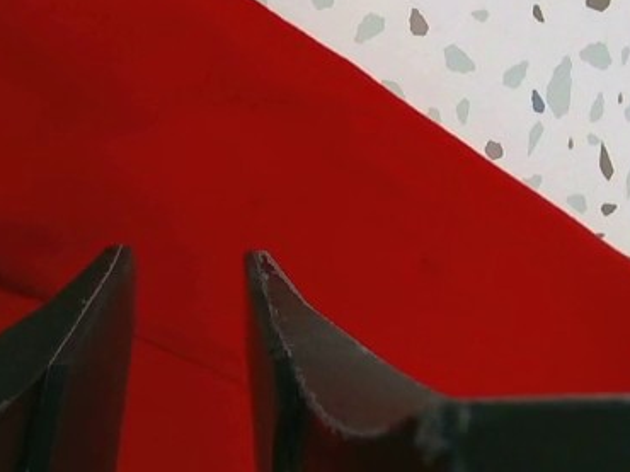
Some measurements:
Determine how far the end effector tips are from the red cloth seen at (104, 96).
About 7.7 cm
